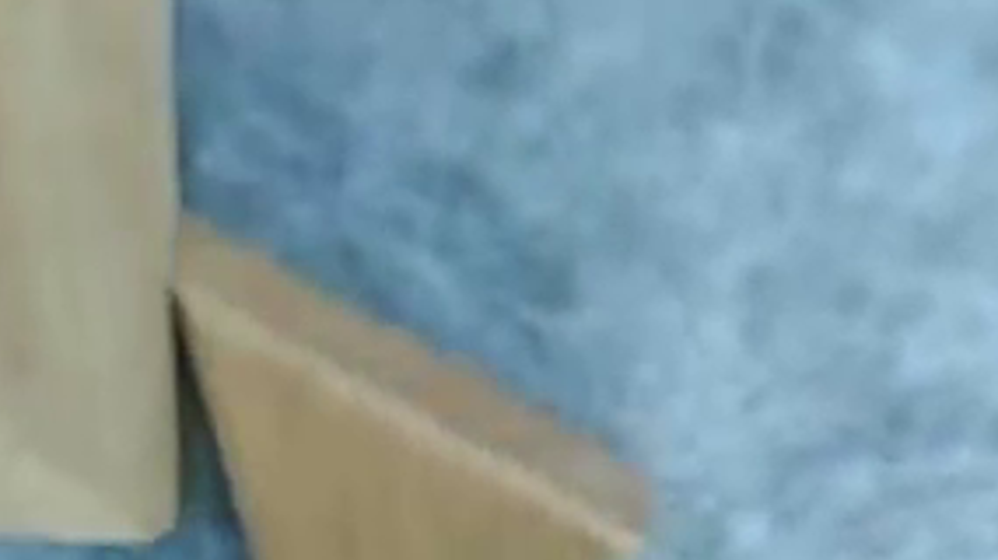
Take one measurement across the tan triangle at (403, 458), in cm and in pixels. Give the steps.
True size ~ 2.0 cm
Endpoints: (239, 512), (545, 412)
Size in the image = sqrt((545 - 239)**2 + (512 - 412)**2) = 322 px
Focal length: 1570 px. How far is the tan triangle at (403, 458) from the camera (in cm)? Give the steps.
Depth = focal length * true size / size in the image = 1570 * 2.0 / 322 = 9.8 cm
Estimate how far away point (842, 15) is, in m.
0.082
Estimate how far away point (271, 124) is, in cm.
8.5
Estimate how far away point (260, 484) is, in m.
0.092
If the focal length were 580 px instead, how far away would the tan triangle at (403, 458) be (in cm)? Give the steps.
Depth = focal length * true size / size in the image = 580 * 2.0 / 322 = 3.6 cm
